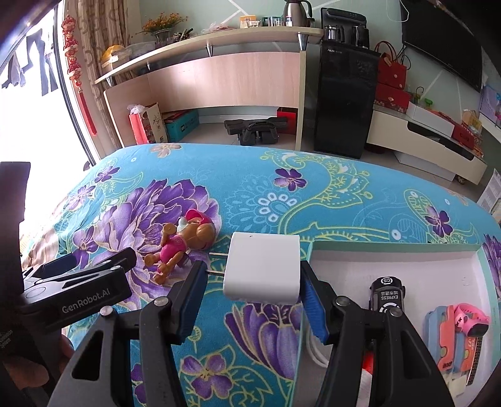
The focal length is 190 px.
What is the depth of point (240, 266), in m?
0.103
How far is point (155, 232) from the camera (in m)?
0.215
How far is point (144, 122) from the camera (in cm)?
102.6
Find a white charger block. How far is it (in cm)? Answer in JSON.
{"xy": [263, 263], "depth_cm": 10.3}
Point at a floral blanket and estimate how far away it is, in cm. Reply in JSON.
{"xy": [239, 355], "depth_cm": 12.5}
